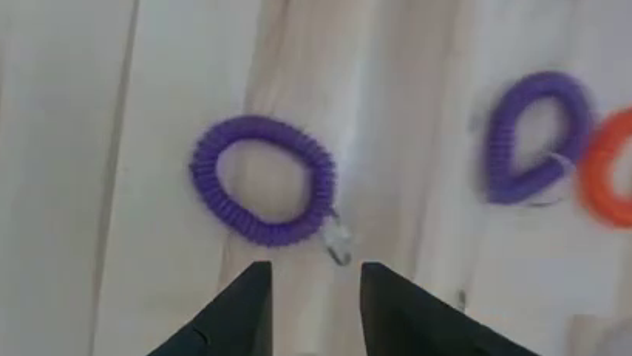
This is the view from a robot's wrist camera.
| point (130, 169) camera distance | 0.181 meters |
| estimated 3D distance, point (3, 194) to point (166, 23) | 0.086 meters |
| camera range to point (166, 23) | 0.182 meters |
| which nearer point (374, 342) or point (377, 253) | point (374, 342) |
